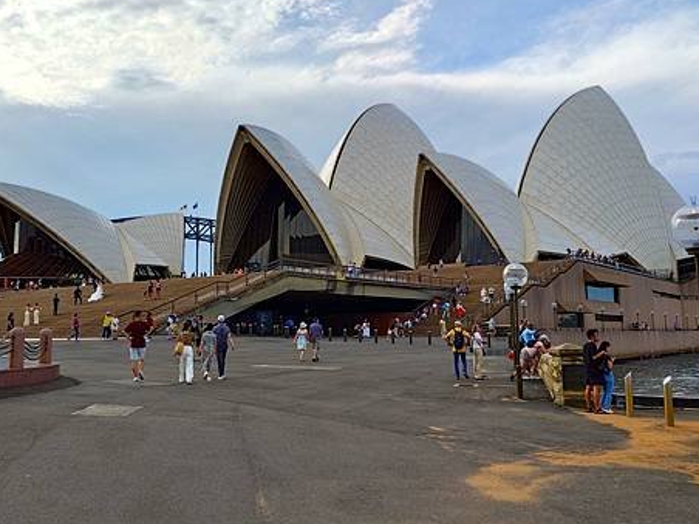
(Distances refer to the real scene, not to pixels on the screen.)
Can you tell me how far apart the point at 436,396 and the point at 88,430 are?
7.07 meters

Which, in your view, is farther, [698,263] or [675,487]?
[698,263]

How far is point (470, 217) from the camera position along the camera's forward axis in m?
60.5

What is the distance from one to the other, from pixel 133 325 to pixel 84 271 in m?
52.6

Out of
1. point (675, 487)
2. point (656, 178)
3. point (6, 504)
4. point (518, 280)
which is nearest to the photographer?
point (6, 504)

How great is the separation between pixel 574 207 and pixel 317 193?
21.8m

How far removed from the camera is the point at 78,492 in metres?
5.76

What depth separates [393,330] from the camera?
1395 inches

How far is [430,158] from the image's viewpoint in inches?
2336

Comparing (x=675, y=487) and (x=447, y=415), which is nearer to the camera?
(x=675, y=487)

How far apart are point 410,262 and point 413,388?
1896 inches

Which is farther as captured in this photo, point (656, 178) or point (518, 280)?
point (656, 178)

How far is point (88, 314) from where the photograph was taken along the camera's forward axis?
32648mm

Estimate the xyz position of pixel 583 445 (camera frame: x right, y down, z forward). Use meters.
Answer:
(2.73, 2.15, 8.82)

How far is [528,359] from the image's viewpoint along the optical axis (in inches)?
680

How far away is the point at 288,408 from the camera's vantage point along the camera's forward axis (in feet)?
37.6

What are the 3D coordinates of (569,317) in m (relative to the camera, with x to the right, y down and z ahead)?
(12.60, 3.16, 42.85)

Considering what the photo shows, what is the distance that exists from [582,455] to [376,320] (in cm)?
3960

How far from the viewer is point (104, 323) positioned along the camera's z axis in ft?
94.3

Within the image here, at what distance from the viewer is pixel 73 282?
61.5m

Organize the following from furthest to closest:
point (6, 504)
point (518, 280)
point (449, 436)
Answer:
point (518, 280) > point (449, 436) > point (6, 504)

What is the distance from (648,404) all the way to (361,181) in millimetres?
50890

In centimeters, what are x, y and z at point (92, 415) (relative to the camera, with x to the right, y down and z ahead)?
(-356, 212, 1004)
